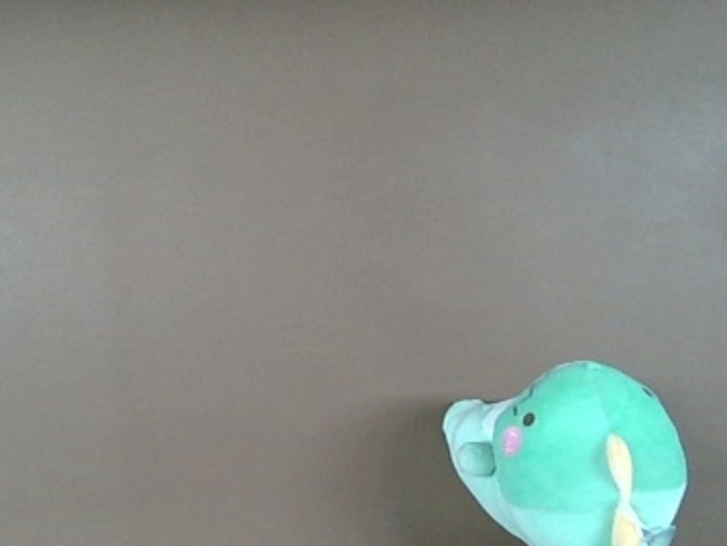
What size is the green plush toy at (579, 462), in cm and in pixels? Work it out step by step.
Physical size ~ 11.2 cm
Endpoints: (513, 399), (666, 545)
Size in pixels = sqrt((666 - 513)**2 + (545 - 399)**2) = 211 px
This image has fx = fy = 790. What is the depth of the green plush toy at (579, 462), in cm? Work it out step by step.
Depth = focal length * physical size / size in pixels = 790 * 11.2 / 211 = 41.9 cm
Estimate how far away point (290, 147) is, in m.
0.600
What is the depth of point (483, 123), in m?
0.595
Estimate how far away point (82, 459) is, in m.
0.614
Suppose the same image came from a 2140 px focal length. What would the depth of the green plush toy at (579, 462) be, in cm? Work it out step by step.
Depth = focal length * physical size / size in pixels = 2140 * 11.2 / 211 = 113.6 cm
